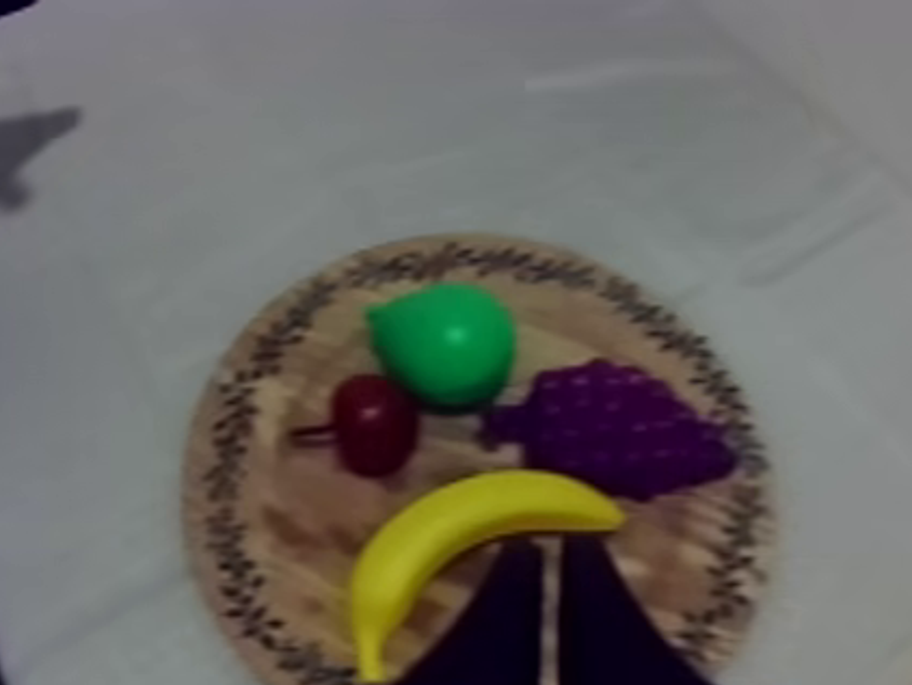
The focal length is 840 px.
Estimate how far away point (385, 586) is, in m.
0.356
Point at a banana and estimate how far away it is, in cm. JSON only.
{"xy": [461, 530], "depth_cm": 37.5}
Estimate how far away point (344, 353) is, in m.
0.442
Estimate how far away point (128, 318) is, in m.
0.435
